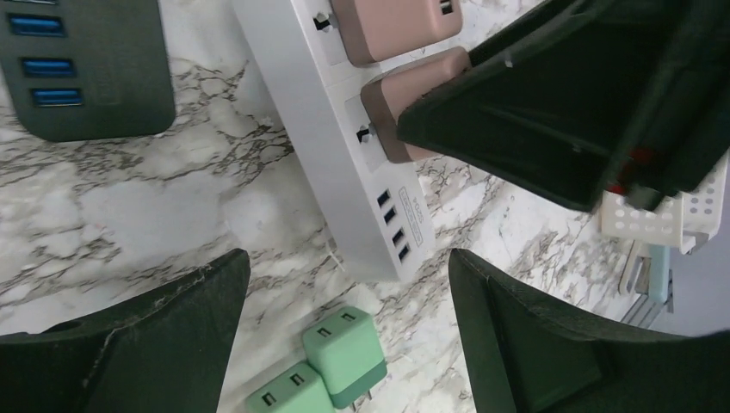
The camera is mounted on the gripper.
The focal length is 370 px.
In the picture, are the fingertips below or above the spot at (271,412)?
above

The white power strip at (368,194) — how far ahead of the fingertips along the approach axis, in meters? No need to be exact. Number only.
0.03

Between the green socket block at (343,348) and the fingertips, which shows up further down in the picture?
the green socket block at (343,348)

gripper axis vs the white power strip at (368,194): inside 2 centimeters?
yes

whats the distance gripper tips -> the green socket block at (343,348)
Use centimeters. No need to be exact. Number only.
9

